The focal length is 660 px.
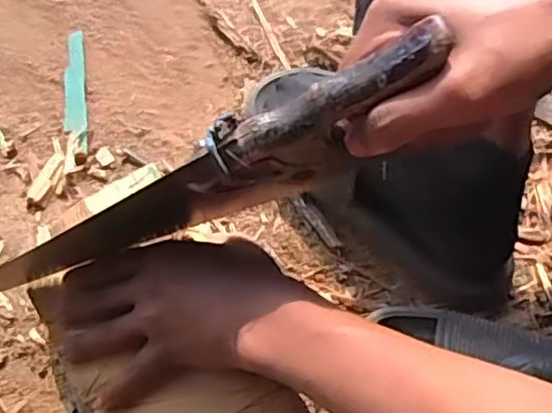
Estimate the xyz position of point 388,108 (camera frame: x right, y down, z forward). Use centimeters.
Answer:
(4.6, -4.0, 28.1)

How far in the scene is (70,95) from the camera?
24.41 inches

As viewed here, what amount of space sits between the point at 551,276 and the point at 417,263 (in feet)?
0.408

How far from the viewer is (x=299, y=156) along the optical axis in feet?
1.040

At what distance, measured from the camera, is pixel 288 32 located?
0.656 metres

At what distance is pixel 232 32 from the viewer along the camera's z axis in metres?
0.650

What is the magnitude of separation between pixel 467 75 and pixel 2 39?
0.523 metres

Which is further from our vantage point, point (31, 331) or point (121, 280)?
point (31, 331)

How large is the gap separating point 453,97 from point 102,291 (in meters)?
0.253

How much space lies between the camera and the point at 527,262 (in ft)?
1.914

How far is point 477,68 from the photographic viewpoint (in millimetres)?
266

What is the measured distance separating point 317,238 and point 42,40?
335mm

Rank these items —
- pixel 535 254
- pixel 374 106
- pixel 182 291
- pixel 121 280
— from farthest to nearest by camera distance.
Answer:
1. pixel 535 254
2. pixel 121 280
3. pixel 182 291
4. pixel 374 106

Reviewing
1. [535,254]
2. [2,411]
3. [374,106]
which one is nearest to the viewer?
[374,106]

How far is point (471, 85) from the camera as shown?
10.49 inches

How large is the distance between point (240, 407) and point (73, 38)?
0.416 meters

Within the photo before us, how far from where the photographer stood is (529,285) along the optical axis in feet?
1.862

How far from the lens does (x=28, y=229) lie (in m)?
0.570

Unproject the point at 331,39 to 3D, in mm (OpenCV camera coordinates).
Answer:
(52, -159, 650)

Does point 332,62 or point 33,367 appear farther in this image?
point 332,62

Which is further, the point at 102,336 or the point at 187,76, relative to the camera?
the point at 187,76

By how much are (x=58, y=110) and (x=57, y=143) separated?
37 millimetres

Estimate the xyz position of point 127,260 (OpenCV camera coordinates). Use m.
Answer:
(-0.094, 0.034, 0.410)
